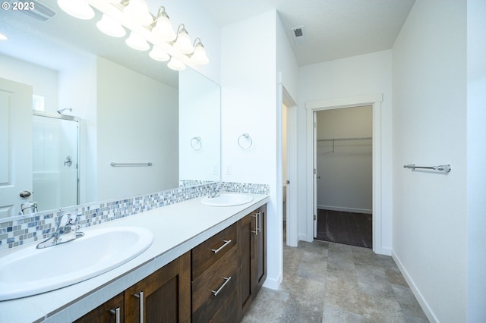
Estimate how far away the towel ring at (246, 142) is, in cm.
203.3
